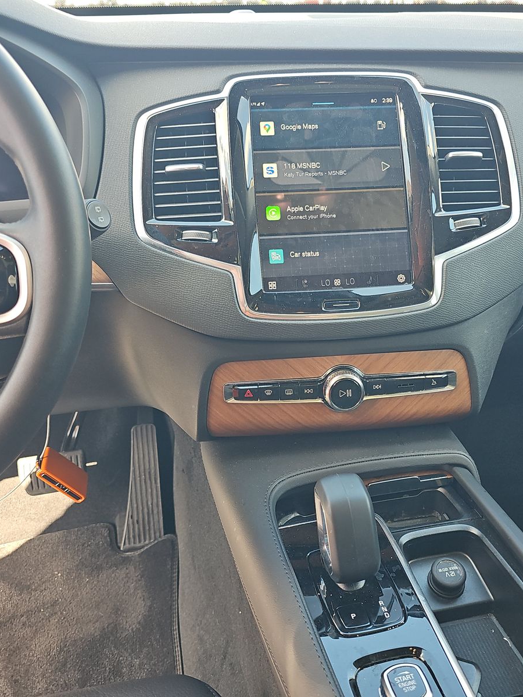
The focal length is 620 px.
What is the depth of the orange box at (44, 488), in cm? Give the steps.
Edges: (17, 474), (84, 465)
Physical size ≈ 10.4 cm
Size in the image = √((84 - 17)² + (474 - 465)²) = 68 px
Distance from the camera = focal length · physical size / size in the image = 620 · 10.4 / 68 = 94.8 cm
